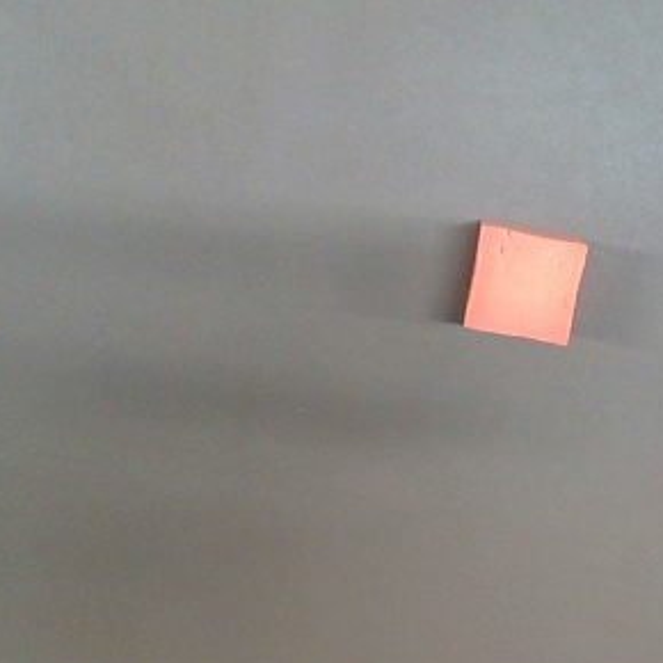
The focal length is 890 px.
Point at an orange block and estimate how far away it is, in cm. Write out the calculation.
Pixel: (526, 273)
Endpoints: (516, 335), (535, 231)
Apparent size = √((535 - 516)² + (335 - 231)²) = 106 px
True size ≈ 6.0 cm
Distance from the camera = focal length × true size / apparent size = 890 × 6.0 / 106 = 50.4 cm
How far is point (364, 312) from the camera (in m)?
0.575
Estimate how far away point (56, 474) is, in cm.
61.2
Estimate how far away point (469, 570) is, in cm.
61.9
